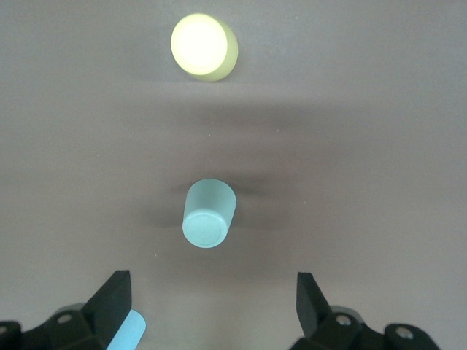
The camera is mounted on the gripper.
Operator: Compute the distance from the fingertips to the pale green plastic cup. Measure in mm.
Robot: roughly 183 millimeters
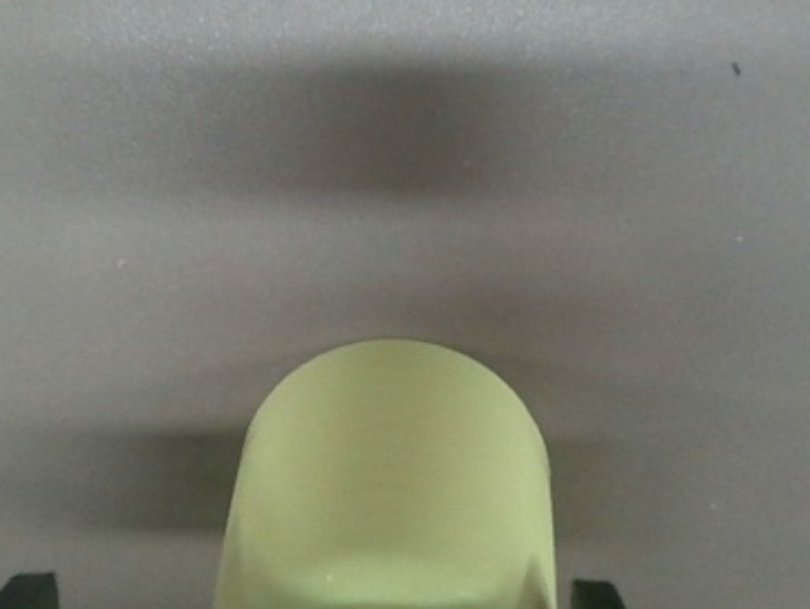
Operator: Compute the distance from the fingertips to the yellow cup at [388, 607]. Measure in mm.
Robot: roughly 41 millimeters
